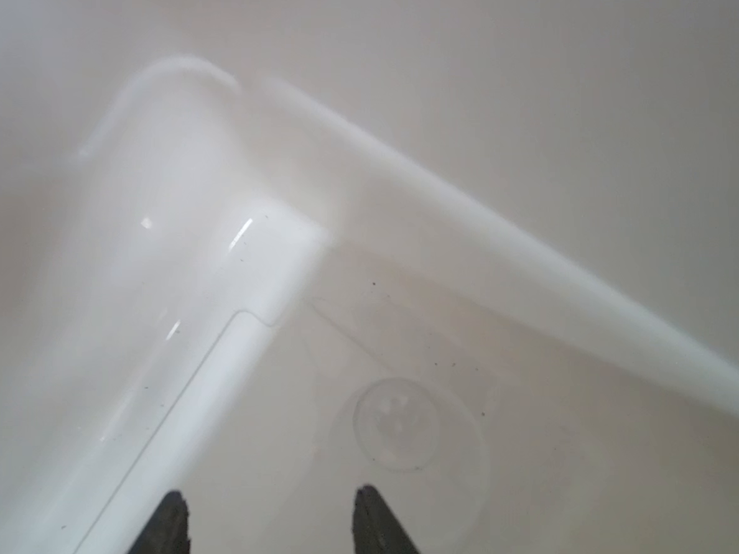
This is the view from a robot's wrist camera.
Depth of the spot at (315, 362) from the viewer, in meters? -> It's about 0.196m away.
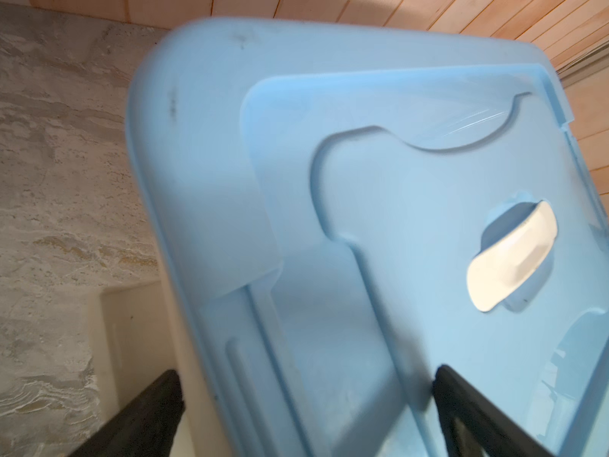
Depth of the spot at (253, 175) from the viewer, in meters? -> It's about 0.075m away.
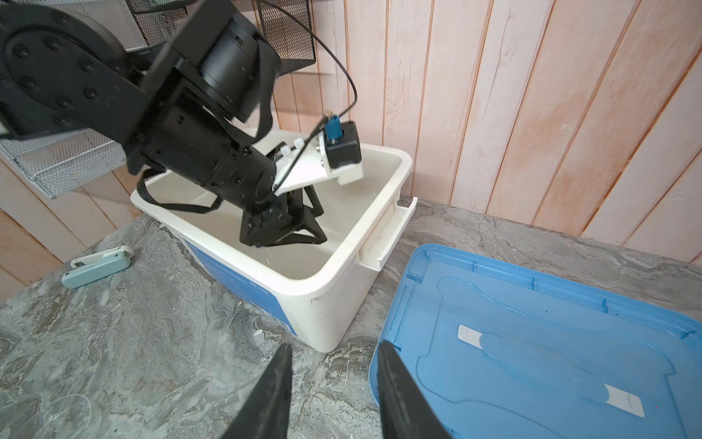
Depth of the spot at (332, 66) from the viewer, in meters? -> It's about 0.474m away.
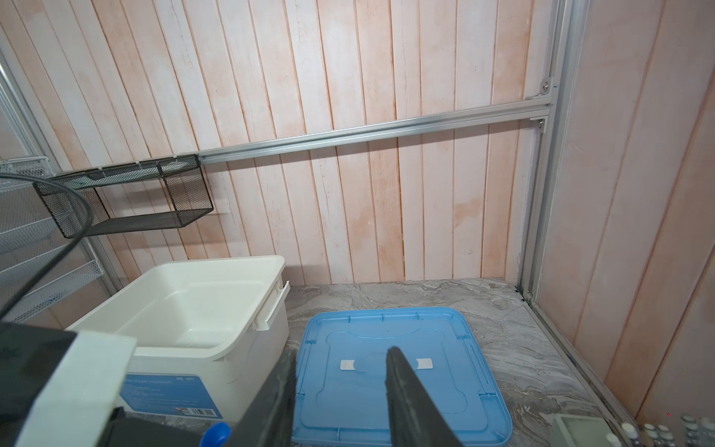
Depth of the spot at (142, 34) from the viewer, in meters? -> It's about 0.556m away.
